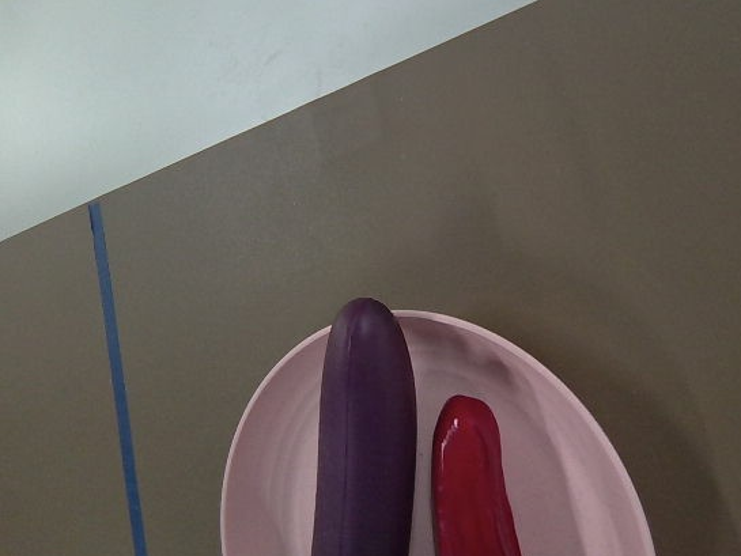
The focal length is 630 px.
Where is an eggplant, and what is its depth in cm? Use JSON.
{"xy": [367, 438], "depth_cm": 24.2}
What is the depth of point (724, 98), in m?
0.24
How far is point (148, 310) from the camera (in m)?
0.37
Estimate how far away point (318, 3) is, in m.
0.44
